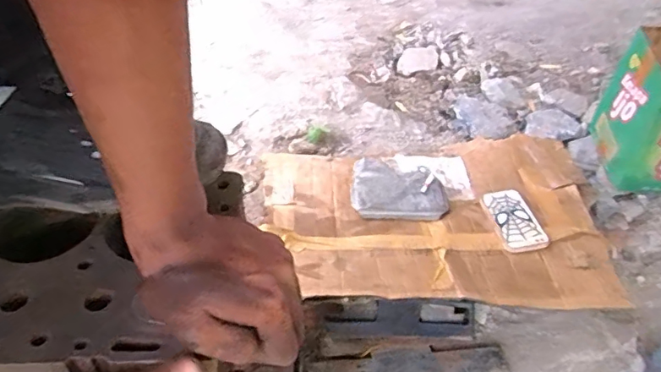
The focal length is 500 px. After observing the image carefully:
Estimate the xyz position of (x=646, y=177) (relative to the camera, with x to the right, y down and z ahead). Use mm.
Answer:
(641, -18, 1017)

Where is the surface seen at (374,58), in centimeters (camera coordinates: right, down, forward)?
(13.0, -37.4, 147.4)

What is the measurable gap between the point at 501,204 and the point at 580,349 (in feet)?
0.972

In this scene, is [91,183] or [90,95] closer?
[90,95]

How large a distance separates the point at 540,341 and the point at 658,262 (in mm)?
331

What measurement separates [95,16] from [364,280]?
0.673m

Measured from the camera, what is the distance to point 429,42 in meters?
1.523

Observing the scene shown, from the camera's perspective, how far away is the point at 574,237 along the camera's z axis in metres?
0.919

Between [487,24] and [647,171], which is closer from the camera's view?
[647,171]

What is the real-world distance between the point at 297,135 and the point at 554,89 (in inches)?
28.98

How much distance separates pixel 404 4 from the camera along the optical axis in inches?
66.41

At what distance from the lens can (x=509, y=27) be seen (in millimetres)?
1547

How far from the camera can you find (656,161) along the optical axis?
98.0 cm

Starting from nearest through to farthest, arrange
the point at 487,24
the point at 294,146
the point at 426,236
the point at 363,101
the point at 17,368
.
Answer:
the point at 17,368 < the point at 426,236 < the point at 294,146 < the point at 363,101 < the point at 487,24

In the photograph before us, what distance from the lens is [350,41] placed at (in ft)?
4.917

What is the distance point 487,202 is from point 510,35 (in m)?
0.725

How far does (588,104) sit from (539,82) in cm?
14.5

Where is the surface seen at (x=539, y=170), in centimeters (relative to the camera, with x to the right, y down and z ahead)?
(43.9, -3.3, 105.2)

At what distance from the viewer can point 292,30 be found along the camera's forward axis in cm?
160.2

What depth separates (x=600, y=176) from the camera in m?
1.101

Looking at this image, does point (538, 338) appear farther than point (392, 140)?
No

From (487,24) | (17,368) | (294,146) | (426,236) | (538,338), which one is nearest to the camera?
(17,368)

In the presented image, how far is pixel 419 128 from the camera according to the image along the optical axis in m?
1.270
